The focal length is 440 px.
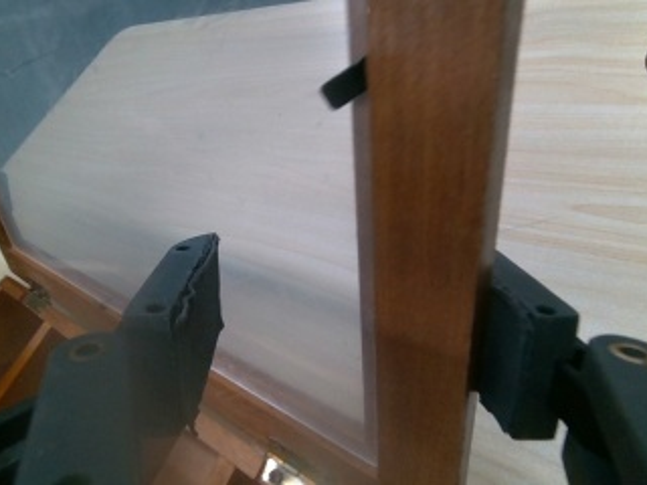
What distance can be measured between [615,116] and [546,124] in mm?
27

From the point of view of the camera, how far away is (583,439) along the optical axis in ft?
0.227

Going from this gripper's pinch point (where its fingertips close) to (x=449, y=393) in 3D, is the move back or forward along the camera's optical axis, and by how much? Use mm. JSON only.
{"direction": "back", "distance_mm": 35}

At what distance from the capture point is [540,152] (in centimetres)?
21.6

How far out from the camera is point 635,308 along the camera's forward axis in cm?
16.7

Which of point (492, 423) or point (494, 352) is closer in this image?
point (494, 352)

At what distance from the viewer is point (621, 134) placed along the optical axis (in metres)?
0.205

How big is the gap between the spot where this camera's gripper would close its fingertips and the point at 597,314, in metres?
0.118

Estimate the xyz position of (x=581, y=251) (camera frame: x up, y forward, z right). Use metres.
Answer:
(-0.004, 0.185, 0.104)

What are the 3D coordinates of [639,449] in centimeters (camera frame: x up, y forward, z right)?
(-2.4, 5.4, 3.7)

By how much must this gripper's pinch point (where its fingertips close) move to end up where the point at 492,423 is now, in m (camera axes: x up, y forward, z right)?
(-0.059, 0.051, 0.061)

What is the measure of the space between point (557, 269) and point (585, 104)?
92 mm

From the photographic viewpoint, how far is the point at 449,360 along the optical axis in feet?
0.245

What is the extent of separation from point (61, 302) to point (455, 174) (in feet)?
0.691

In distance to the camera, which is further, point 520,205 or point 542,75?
point 542,75

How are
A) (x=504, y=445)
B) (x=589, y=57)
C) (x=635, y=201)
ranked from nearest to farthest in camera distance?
(x=504, y=445)
(x=635, y=201)
(x=589, y=57)

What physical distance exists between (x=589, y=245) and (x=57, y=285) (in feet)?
0.788

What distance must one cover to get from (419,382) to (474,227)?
31mm

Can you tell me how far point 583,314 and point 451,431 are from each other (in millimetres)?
118

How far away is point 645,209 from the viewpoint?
0.184 m

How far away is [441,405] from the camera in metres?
0.080

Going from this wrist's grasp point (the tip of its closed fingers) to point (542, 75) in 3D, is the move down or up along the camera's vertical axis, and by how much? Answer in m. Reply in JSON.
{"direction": "up", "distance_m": 0.094}

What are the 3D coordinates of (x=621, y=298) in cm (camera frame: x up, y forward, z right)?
(-2.1, 17.1, 11.0)

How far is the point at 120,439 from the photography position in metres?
0.050

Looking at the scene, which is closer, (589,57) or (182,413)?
(182,413)

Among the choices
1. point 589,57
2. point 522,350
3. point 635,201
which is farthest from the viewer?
point 589,57

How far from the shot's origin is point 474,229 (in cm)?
6.4
